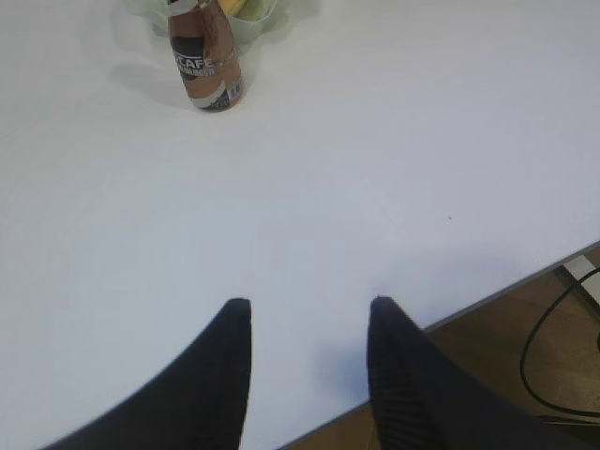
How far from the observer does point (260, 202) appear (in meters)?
0.411

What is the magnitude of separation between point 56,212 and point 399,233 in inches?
12.01

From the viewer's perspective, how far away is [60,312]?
36.6 centimetres

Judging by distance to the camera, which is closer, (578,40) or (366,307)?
(366,307)

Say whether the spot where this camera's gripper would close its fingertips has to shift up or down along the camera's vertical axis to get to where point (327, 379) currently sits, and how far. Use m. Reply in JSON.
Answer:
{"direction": "down", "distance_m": 0.087}

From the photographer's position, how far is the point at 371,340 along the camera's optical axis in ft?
0.357

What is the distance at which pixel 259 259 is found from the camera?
1.247ft

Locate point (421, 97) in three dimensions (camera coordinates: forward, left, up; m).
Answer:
(0.468, -0.122, 0.113)

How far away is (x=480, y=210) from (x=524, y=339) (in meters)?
0.716

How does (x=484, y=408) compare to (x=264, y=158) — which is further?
(x=264, y=158)

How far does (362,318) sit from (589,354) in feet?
2.778

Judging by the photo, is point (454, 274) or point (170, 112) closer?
point (454, 274)

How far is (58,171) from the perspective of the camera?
0.446m

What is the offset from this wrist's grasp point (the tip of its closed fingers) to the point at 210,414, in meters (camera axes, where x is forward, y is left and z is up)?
(-0.045, 0.017, -0.001)

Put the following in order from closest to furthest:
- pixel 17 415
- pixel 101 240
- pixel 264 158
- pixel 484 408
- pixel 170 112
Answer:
pixel 484 408 → pixel 17 415 → pixel 101 240 → pixel 264 158 → pixel 170 112

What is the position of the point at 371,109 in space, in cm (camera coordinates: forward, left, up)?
(46.4, -7.2, 10.1)

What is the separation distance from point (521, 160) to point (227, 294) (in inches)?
11.16

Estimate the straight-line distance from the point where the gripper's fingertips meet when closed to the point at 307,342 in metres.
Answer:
0.229

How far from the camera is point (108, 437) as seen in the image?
0.209 feet

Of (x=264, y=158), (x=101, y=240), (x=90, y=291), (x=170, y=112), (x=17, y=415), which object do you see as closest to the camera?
(x=17, y=415)

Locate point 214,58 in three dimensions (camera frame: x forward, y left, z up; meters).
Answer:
(0.423, 0.079, 0.138)

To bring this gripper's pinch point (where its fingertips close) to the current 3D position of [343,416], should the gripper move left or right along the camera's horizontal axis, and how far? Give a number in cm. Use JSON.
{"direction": "right", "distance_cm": 2.7}

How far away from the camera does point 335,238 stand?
0.386 meters

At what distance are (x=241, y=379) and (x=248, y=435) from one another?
0.233m

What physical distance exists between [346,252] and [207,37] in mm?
224

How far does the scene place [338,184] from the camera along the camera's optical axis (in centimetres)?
41.6

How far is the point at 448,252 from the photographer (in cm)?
37.1
